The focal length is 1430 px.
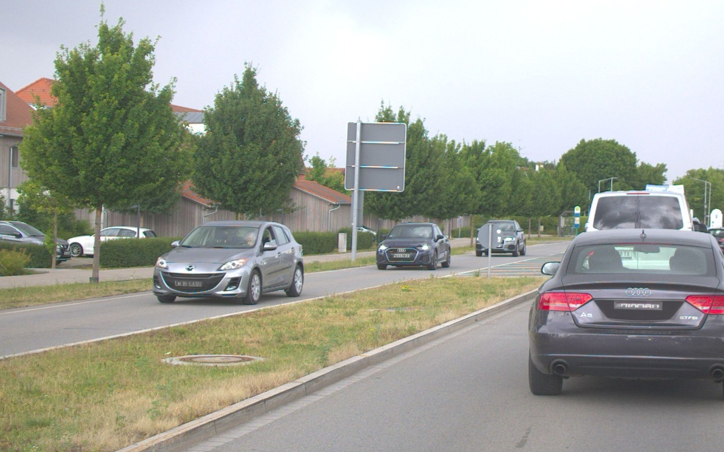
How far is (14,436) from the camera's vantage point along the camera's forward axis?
9144mm

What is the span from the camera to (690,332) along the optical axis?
34.8 ft

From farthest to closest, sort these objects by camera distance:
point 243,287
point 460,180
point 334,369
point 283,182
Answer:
point 460,180, point 283,182, point 243,287, point 334,369

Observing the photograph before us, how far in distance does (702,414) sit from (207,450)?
4.04m

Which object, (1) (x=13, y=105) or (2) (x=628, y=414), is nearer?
(2) (x=628, y=414)

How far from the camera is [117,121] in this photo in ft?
118

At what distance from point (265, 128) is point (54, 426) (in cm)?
3910

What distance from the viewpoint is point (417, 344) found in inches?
620

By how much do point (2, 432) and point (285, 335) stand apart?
772 cm

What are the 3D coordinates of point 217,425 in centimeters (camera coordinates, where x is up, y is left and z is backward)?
(-134, 98, -963)

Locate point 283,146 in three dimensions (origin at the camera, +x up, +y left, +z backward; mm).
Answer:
(2673, 2648, -48296)

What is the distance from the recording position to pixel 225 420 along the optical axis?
994 cm

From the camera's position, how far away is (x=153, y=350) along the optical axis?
1517cm

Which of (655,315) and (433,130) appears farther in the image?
(433,130)

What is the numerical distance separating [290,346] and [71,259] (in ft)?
120

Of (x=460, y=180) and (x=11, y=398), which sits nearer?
(x=11, y=398)

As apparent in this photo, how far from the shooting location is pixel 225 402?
10.7m

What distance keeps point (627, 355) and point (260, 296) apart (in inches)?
569

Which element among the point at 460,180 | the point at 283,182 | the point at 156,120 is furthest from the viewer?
the point at 460,180

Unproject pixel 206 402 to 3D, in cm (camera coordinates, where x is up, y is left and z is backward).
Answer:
(-130, 116, -1062)

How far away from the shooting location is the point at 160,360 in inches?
566

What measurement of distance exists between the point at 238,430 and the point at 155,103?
27.2 metres

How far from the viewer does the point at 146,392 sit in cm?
1143
